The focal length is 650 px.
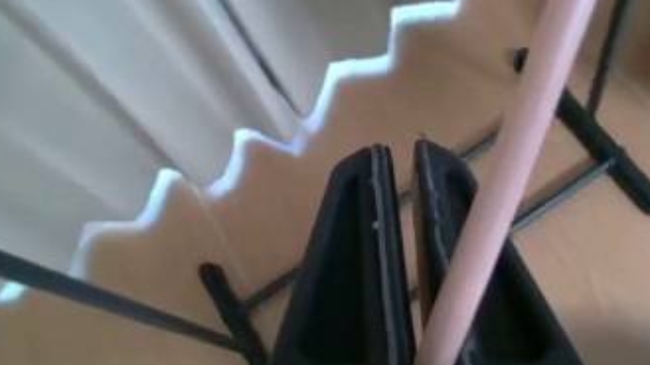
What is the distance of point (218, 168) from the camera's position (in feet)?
4.45

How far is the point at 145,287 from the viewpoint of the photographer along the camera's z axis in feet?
4.43

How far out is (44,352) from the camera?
1.36 metres

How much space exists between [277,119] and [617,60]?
2.284ft

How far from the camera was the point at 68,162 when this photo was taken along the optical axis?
1.13m

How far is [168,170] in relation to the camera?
1339 mm

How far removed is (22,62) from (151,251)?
547 mm

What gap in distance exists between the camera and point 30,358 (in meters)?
1.36

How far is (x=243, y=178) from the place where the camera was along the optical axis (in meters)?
1.38

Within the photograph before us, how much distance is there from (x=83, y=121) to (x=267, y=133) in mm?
380

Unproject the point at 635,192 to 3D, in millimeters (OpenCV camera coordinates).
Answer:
(569, 19, 1152)

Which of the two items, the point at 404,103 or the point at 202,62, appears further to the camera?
the point at 404,103

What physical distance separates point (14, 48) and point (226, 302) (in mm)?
598

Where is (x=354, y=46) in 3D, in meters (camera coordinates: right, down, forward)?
(0.059, -0.263, 1.255)

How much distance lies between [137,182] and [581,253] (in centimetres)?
86.3

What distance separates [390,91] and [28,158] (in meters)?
0.71

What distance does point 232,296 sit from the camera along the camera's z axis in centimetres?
127.3

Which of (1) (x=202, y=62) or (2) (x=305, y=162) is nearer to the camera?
(1) (x=202, y=62)

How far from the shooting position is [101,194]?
1283mm

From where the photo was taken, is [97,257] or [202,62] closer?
[202,62]

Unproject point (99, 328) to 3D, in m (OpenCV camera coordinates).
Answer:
(-0.465, 0.305, 1.344)
